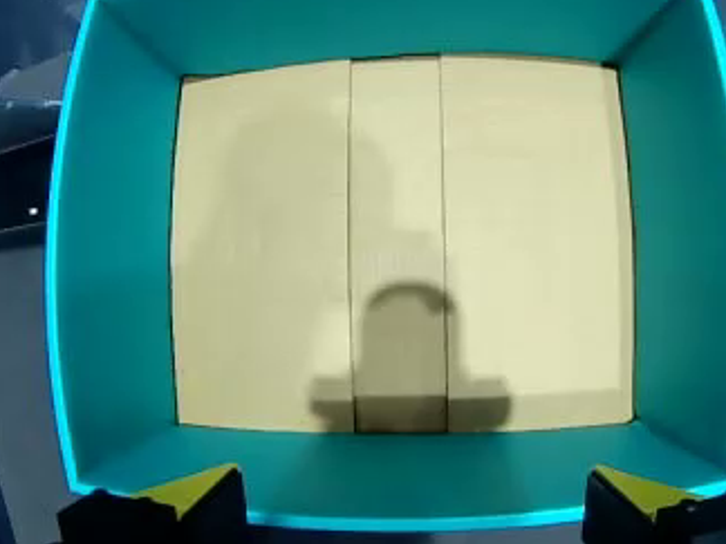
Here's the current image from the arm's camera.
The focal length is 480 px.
- depth check: point (236, 453) vs the cardboard floor at (395, 238), which is farther
Options: the cardboard floor at (395, 238) | point (236, 453)
- the cardboard floor at (395, 238)
- Point (509, 256) — depth?
Options: 14.7 cm | 48.2 cm | 32.4 cm | 21.8 cm
- 32.4 cm
- How far back from the lens is point (655, 276)?
Options: 28.1 cm | 61.7 cm | 135.4 cm | 12.8 cm
- 28.1 cm
- What's the camera depth reading for point (265, 538)?
Options: 100.2 cm | 58.2 cm | 33.9 cm | 19.7 cm
- 33.9 cm
